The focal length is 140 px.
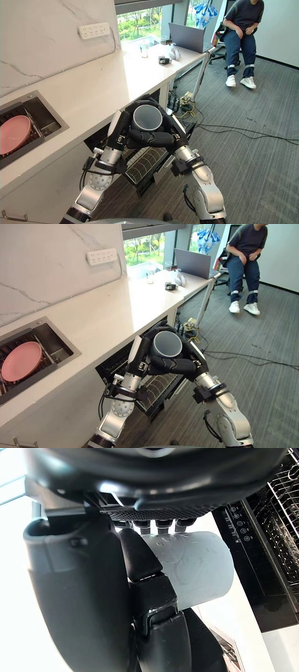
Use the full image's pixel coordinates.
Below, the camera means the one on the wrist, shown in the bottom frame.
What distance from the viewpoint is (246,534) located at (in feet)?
1.32

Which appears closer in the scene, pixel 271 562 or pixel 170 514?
pixel 170 514

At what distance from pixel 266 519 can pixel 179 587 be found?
1.559 ft

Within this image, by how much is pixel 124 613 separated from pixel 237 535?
434 millimetres

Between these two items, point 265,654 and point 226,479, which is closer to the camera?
point 226,479

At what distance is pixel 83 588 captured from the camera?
0.05 meters

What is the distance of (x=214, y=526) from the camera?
1.263 feet

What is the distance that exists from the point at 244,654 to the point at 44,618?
0.37 m

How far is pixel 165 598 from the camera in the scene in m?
0.07

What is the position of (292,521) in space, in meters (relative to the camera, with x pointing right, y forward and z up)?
(0.400, 0.402, 0.114)

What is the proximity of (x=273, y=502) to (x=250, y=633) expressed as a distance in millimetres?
399

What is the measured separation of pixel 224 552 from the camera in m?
0.11

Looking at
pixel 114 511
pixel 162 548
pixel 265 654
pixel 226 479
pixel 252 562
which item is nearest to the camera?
pixel 226 479

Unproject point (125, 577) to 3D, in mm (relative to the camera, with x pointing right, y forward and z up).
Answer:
(-12, 62, -7)

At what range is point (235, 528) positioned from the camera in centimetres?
41.1

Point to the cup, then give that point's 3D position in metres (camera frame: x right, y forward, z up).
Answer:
(196,566), at (0.032, 0.104, -0.004)

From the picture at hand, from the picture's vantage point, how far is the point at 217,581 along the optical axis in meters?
0.11

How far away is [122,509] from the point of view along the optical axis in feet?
0.22
